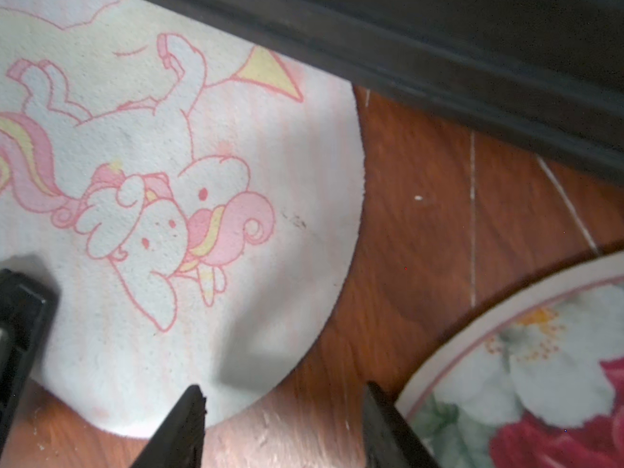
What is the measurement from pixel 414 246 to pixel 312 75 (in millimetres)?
58

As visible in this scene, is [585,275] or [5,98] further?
[5,98]

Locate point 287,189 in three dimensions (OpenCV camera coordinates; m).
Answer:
(-0.008, -0.013, 0.102)

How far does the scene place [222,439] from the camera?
0.358 ft

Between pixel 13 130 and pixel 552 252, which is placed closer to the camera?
pixel 552 252

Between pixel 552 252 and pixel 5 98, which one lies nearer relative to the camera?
pixel 552 252

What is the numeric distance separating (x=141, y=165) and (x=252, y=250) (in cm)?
4.9

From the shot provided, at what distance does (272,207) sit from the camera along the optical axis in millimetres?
102

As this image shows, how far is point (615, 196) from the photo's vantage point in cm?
8.8

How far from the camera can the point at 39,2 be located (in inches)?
4.34

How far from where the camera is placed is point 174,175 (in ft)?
0.349

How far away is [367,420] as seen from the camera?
9.4 cm

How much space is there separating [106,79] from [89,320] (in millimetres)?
83

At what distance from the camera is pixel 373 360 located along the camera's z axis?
0.327 feet

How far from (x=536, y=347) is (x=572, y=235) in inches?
1.15

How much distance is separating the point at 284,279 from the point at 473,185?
0.200ft

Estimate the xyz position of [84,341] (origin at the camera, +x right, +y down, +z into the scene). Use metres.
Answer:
(-0.086, 0.037, 0.115)

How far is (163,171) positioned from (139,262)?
31 mm

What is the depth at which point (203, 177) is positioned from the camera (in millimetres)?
105

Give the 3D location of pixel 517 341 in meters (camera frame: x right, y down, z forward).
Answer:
(0.055, 0.027, 0.092)

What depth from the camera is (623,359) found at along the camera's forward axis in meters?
0.088
